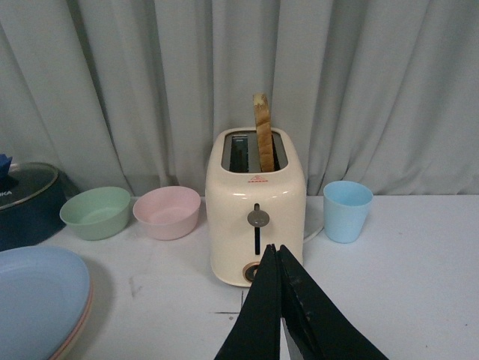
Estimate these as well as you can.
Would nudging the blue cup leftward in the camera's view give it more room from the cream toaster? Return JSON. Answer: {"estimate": "no"}
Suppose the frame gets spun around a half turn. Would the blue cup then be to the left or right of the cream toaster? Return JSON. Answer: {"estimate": "left"}
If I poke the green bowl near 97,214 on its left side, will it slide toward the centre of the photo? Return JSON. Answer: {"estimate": "yes"}
